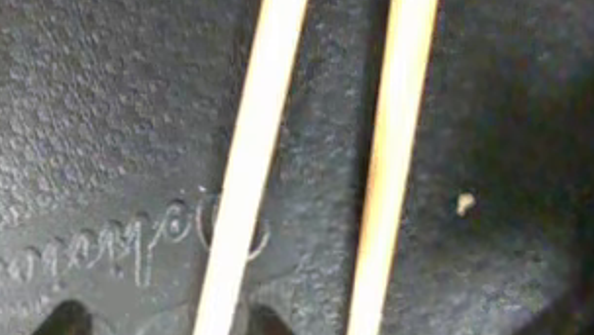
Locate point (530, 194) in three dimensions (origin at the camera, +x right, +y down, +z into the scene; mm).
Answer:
(42, 5, 131)

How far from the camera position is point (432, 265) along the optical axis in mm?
134

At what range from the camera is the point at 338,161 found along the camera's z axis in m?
0.129

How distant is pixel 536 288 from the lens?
13.6 cm

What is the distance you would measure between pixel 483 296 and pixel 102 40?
0.090 meters

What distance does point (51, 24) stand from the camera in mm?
122

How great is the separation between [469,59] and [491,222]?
0.031 m

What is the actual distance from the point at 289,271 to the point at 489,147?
0.045m

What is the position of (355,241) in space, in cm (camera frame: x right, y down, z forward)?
(1.1, 1.4, 13.3)

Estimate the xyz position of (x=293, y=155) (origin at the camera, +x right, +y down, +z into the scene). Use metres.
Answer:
(-0.001, -0.002, 0.129)

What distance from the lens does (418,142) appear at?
128mm

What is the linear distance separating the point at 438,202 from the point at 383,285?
0.019 metres

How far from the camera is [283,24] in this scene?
0.121 metres

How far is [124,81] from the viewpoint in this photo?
0.409 feet

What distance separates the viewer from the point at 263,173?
0.128 meters

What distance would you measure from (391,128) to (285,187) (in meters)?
0.023

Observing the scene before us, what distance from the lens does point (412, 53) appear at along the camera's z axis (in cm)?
12.3
